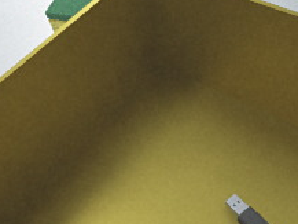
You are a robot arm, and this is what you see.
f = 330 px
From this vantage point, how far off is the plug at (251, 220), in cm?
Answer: 18.3
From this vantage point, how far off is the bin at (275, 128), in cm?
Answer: 23.2
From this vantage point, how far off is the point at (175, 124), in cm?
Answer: 24.7
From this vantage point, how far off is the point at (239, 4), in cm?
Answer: 19.5
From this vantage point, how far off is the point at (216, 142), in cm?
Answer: 23.2
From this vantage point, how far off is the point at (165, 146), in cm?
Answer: 23.6
